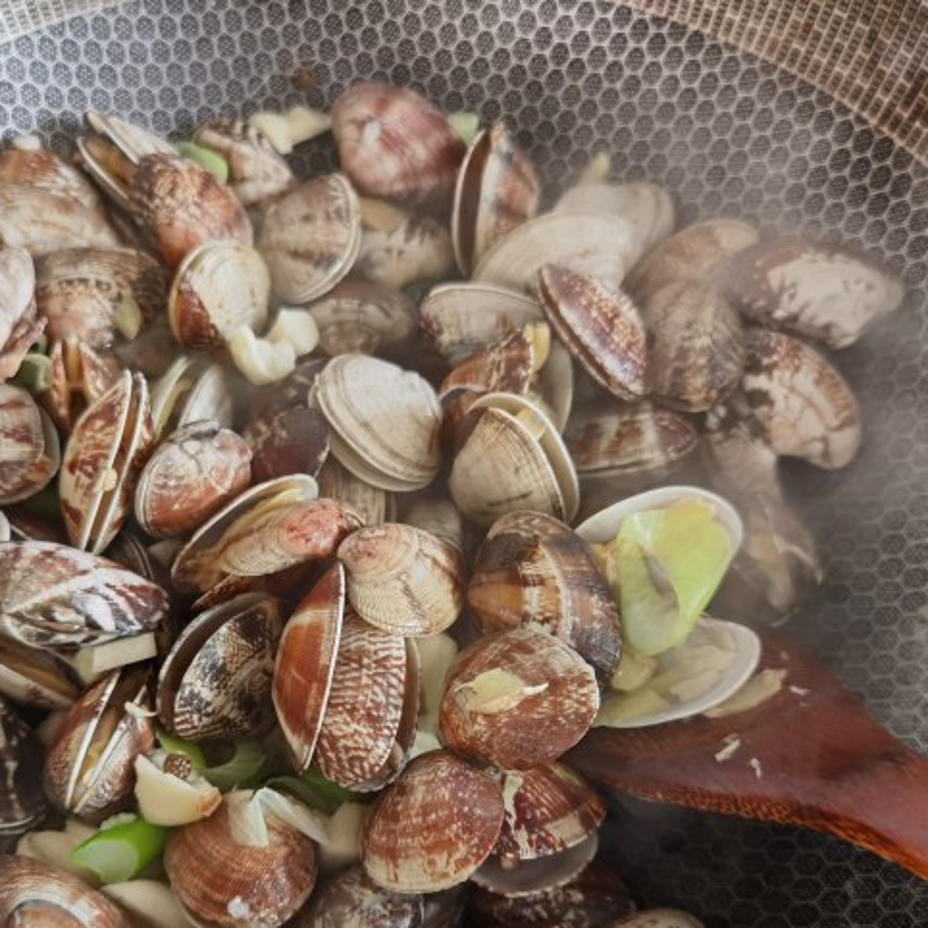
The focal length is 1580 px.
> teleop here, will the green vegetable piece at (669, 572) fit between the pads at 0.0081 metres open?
no
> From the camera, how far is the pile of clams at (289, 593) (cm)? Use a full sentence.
The z-distance from the camera to the pile of clams at (289, 593) is 28.5 centimetres.
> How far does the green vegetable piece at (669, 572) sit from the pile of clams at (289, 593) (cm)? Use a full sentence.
Between the pile of clams at (289, 593) and the green vegetable piece at (669, 572), the distance is 6.8 centimetres.
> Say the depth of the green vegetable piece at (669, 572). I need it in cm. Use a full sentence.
The camera sees the green vegetable piece at (669, 572) at a depth of 28.5 centimetres.
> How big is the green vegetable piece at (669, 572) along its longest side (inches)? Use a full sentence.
Based on the photo, the length of the green vegetable piece at (669, 572) is estimated at 1.1 inches.
